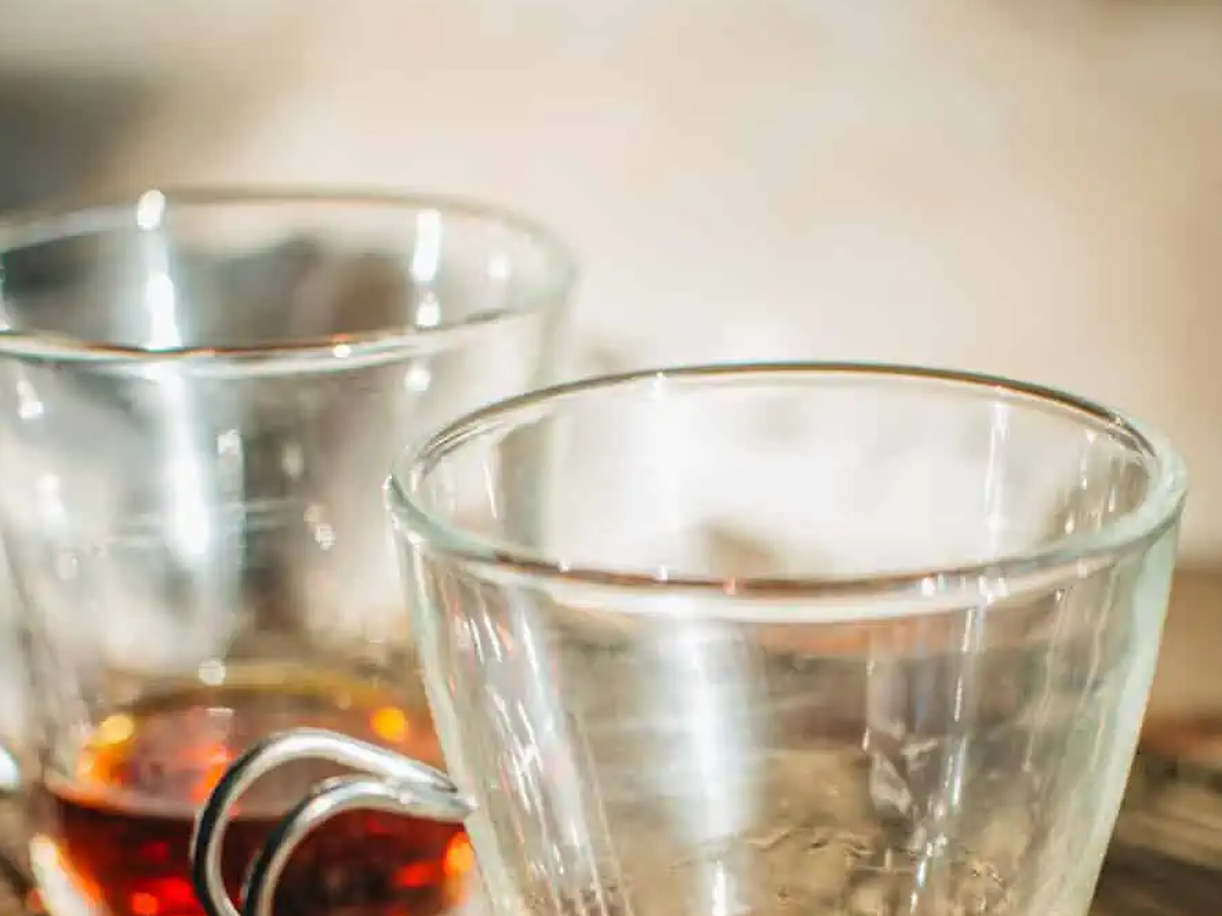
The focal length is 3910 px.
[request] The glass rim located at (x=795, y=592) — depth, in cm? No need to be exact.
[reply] roughly 38 cm
